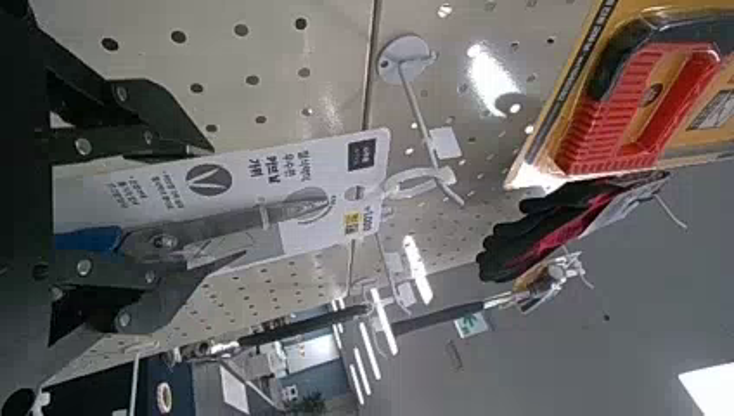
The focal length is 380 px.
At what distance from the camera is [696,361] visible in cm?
138.6

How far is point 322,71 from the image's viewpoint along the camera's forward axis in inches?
8.50

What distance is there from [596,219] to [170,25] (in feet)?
1.369

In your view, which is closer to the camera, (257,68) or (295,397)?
(257,68)

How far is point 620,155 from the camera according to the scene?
0.726ft

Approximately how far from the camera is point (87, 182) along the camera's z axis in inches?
5.18

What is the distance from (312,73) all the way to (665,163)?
23.9 centimetres

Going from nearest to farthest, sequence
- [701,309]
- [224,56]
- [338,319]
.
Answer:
[224,56] → [338,319] → [701,309]

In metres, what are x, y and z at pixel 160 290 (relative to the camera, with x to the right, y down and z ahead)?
(-0.072, 0.027, 0.129)

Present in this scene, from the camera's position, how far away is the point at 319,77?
0.218 metres

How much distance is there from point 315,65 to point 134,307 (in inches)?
6.03

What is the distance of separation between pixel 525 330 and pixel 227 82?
2.335m

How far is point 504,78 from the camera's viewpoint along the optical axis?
26.9 centimetres

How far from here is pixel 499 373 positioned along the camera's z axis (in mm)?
2388

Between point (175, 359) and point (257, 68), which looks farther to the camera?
point (175, 359)

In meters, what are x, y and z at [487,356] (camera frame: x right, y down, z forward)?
(0.788, 0.963, 2.504)

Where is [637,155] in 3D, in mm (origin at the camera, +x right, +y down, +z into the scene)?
(162, -35, 225)

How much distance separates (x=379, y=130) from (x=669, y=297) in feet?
5.866

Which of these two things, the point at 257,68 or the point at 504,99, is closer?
the point at 257,68

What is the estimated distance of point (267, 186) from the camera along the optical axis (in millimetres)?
157

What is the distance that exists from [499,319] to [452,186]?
227.7cm

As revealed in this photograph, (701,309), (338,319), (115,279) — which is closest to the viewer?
(115,279)

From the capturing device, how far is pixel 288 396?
4.681m
